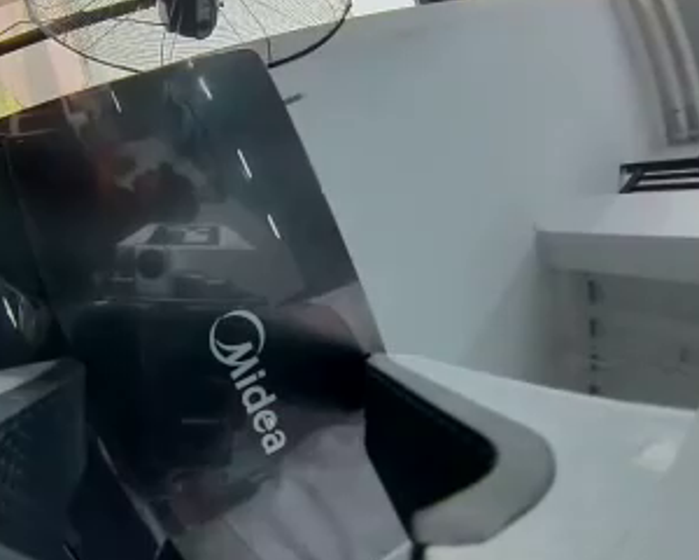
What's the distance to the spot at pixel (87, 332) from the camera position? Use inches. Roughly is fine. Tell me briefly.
The spot at pixel (87, 332) is at a depth of 4 inches.

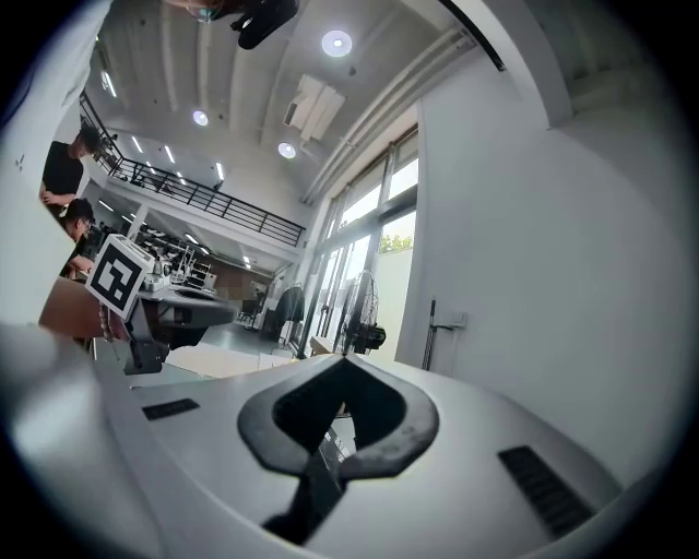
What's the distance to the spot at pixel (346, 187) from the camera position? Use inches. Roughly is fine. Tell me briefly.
The spot at pixel (346, 187) is at a depth of 183 inches.

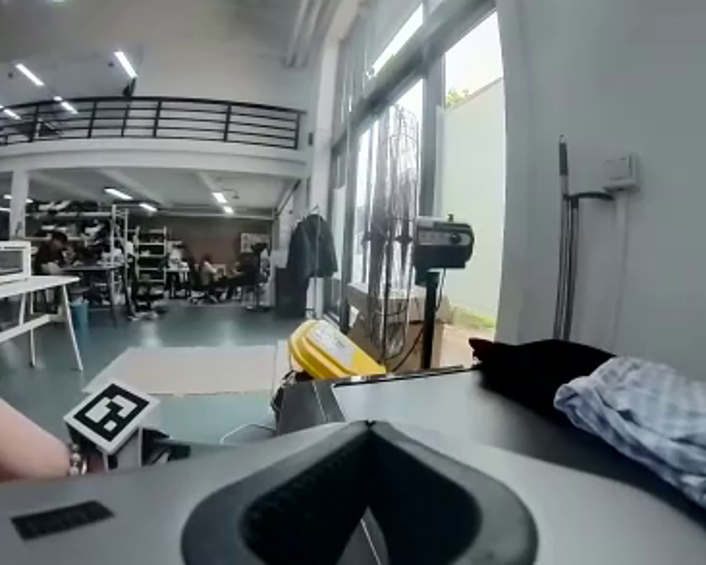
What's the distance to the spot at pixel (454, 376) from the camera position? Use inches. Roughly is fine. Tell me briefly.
The spot at pixel (454, 376) is at a depth of 14 inches.

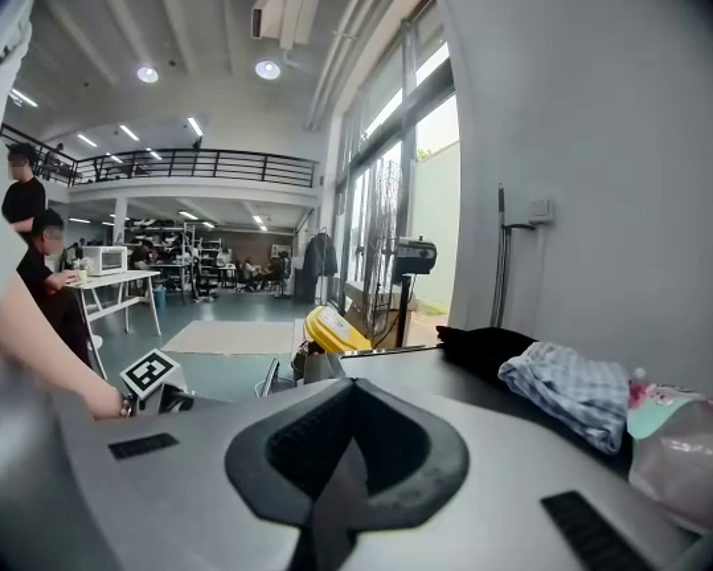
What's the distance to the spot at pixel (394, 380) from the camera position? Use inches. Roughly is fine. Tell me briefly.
The spot at pixel (394, 380) is at a depth of 10 inches.

